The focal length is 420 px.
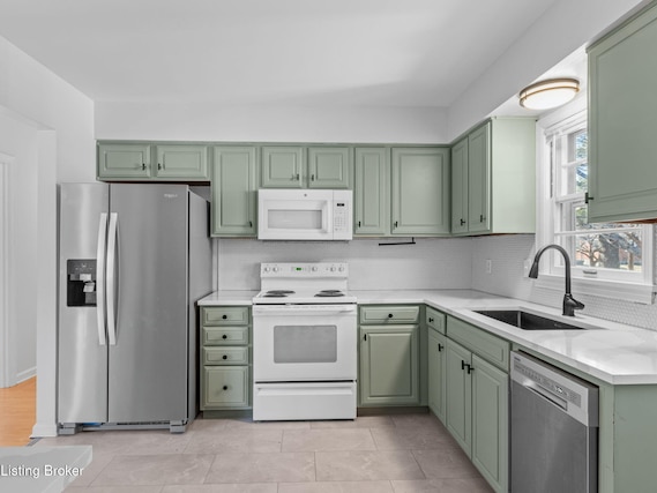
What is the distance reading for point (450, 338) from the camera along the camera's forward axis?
2.65m

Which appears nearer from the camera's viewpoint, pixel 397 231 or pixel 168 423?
pixel 168 423

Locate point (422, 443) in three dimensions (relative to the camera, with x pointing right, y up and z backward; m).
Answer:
(0.60, -1.28, -2.73)

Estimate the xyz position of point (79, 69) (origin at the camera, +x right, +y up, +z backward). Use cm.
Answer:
(-167, 118, -280)

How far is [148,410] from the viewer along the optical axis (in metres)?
2.83

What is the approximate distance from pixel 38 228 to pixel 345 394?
244 cm

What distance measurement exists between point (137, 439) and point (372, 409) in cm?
166

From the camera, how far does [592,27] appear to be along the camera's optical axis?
1786mm

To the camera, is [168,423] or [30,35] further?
[168,423]

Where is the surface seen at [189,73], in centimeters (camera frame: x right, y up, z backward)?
(-95, 118, -287)

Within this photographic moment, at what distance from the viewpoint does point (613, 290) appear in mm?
2114

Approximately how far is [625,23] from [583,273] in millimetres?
1349

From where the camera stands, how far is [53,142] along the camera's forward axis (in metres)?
2.89

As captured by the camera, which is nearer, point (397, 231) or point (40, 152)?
point (40, 152)

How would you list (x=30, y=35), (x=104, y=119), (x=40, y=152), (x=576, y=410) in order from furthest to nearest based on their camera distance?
(x=104, y=119) → (x=40, y=152) → (x=30, y=35) → (x=576, y=410)

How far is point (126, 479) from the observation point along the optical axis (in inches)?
90.9

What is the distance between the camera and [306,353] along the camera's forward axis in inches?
121

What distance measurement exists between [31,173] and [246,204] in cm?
248

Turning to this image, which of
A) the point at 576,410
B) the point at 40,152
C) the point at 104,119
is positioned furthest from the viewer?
the point at 104,119

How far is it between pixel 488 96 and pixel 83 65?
2670mm

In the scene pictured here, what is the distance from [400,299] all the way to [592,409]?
6.18 ft

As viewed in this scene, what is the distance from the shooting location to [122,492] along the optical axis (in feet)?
7.17

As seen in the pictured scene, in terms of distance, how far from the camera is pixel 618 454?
1265mm
